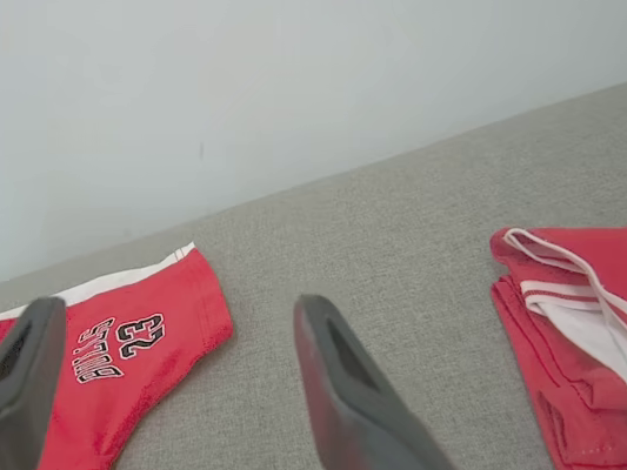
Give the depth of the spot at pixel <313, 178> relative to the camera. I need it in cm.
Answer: about 64.2 cm
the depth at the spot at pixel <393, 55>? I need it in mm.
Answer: about 586 mm
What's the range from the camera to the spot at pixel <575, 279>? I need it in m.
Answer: about 0.286 m
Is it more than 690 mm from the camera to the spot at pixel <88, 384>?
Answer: nope
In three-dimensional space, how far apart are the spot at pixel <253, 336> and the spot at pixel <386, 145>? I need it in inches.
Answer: about 14.3 in
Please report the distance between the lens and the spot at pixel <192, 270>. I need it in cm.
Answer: about 37.9 cm
